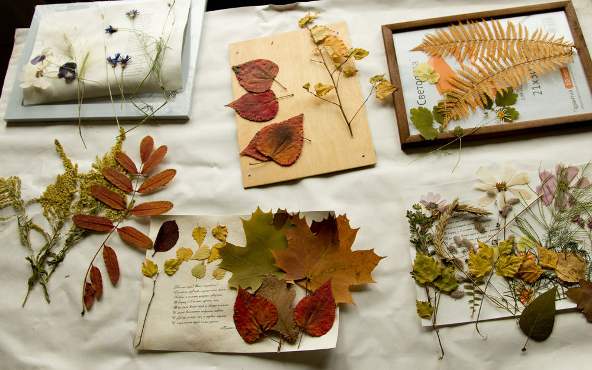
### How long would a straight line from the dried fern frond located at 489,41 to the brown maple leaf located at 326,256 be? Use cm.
Straight line: 43.8 cm.

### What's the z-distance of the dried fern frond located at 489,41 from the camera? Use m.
About 0.766 m from the camera.

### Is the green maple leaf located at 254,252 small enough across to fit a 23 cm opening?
Yep.

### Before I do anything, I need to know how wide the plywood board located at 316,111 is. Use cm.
That'd be about 23.1 cm.

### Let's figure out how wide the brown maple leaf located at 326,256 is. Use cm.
Around 14.8 cm, I'd say.

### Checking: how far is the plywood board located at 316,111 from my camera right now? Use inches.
30.6 in from the camera.

